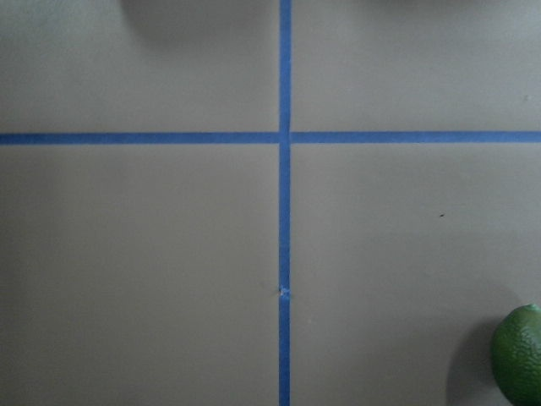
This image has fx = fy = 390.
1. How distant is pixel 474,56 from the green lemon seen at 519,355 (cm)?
Straight-line distance, the green lemon seen at 519,355 to pixel 474,56: 24.5 cm.
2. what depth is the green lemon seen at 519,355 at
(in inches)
The camera is separated from the green lemon seen at 519,355 by 12.0 in.
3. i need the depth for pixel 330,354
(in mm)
The range from the camera to pixel 330,354 is 350 mm.
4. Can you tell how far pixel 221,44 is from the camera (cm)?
The range from the camera to pixel 221,44 is 32.7 cm.
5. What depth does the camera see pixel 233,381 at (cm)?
Pixel 233,381 lies at roughly 35.1 cm from the camera.
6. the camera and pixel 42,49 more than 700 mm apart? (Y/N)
N
